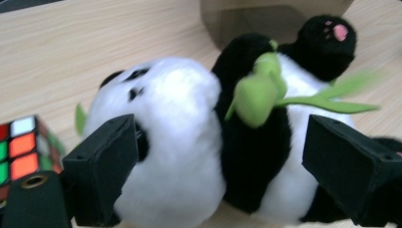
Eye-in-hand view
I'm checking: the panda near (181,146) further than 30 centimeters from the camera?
No

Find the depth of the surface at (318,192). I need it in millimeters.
130

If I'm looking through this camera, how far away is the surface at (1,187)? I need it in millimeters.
147

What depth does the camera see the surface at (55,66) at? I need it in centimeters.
29.3

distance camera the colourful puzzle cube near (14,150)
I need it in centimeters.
16.1

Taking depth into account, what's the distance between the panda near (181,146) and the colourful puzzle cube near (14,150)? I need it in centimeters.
13.4

